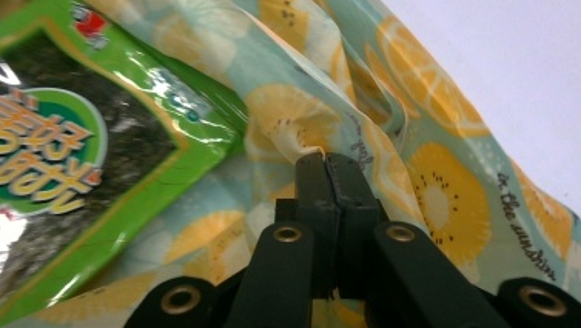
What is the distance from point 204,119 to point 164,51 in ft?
0.111

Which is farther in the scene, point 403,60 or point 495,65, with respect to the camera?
point 495,65

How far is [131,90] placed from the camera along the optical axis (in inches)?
5.19

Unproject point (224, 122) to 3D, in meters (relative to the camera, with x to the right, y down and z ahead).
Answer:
(-0.025, -0.016, 0.128)

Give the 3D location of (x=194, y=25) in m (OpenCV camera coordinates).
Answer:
(-0.032, -0.047, 0.112)

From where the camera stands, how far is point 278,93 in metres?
0.098

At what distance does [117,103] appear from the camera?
0.131m

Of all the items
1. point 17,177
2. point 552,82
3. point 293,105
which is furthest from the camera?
point 552,82

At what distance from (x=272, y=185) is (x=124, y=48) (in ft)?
0.277

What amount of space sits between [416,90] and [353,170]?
4.3 centimetres

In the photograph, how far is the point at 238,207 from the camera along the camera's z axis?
0.396ft

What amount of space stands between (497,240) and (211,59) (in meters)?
0.101

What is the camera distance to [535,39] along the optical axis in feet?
0.599

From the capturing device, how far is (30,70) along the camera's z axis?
132mm

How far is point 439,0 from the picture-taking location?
0.187m

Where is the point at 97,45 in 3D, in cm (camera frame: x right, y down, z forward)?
(-7.8, -4.8, 13.6)

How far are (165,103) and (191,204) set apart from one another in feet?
0.132

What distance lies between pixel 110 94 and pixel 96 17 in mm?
35

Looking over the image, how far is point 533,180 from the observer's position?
15.3cm

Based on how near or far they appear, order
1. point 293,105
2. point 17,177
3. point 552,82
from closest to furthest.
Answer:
1. point 293,105
2. point 17,177
3. point 552,82

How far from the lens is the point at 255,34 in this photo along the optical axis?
0.101m

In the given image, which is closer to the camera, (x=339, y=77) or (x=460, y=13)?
(x=339, y=77)

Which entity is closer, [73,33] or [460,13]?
[73,33]
